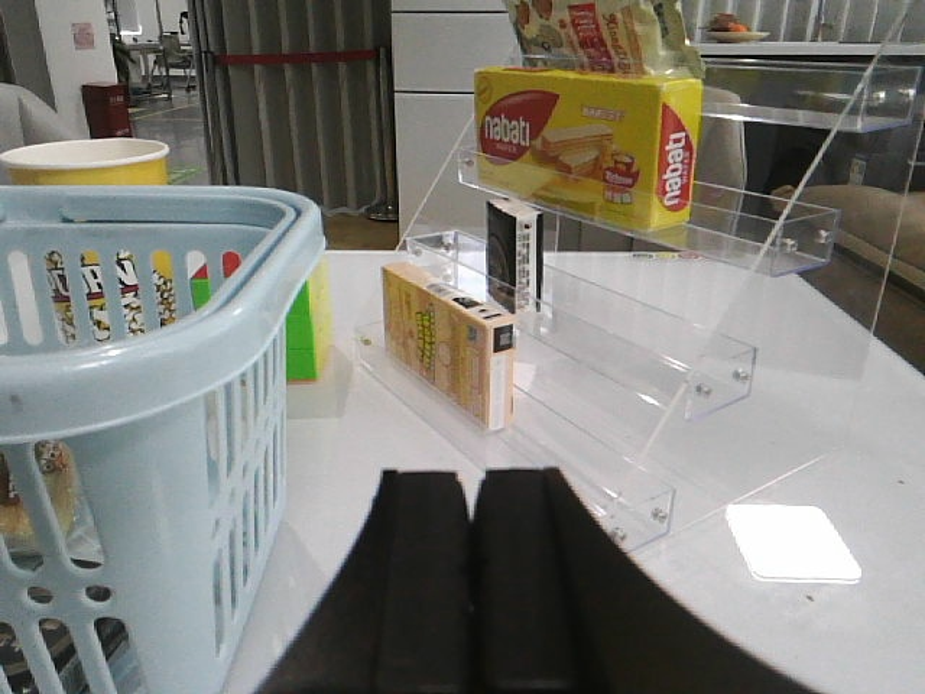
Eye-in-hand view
* **sensor-to-yellow nabati box at (x=599, y=145) distance (metres):** 0.472
* **the tan box at (x=454, y=339) z distance from camera (metres):** 0.507
* **the yellow nabati box at (x=599, y=145) breadth (metres):** 0.093
